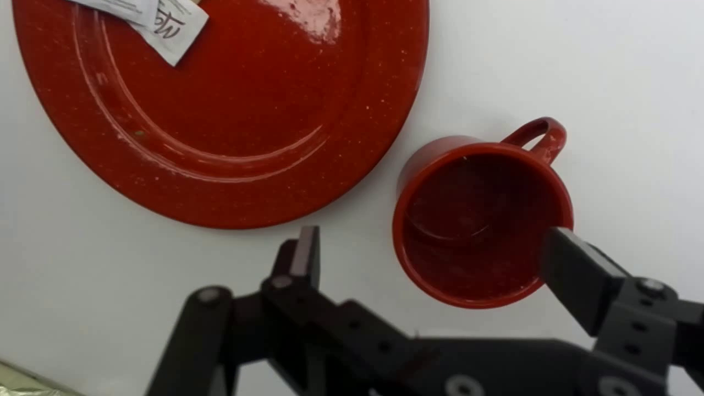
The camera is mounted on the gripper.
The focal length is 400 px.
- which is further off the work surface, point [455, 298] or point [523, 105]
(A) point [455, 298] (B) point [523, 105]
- A
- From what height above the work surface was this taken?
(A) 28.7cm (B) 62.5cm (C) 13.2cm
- A
